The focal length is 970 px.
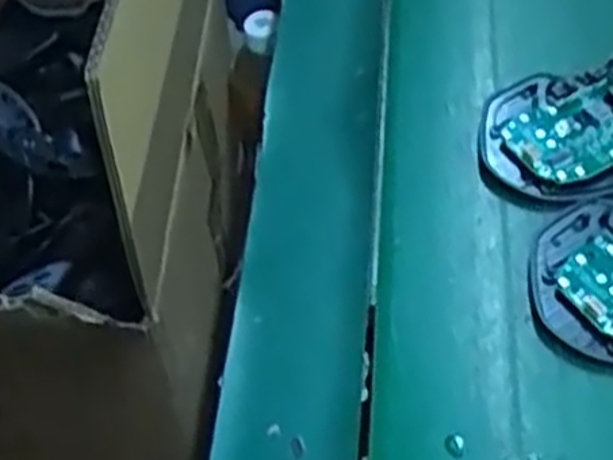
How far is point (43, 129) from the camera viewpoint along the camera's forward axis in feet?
2.211

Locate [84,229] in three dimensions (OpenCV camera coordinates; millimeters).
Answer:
(-147, -1, 643)

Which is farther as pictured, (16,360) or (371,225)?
(16,360)

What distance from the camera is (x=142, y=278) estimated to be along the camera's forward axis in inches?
19.88

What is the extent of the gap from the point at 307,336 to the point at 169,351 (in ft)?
0.746

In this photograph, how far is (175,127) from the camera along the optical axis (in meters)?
0.580

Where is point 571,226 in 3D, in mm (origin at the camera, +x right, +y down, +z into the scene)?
(108, -1, 391)

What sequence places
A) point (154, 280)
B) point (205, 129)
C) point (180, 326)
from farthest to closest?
point (205, 129)
point (180, 326)
point (154, 280)

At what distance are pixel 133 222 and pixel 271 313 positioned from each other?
0.390 ft

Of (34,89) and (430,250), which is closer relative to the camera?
(430,250)

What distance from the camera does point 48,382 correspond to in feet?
1.852

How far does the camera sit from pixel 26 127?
26.33 inches

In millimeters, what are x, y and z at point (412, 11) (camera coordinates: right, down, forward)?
(54, -112, 490)

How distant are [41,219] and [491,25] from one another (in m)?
0.320

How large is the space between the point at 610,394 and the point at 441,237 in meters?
0.090

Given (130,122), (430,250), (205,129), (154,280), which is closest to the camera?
(430,250)

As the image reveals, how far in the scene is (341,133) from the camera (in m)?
0.421

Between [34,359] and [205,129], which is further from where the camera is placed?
[205,129]

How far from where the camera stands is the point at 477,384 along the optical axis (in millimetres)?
351

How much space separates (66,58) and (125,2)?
305 mm

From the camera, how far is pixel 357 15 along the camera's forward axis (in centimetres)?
47.2

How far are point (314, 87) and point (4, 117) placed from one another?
1.073 feet

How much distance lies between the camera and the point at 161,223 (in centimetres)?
53.1
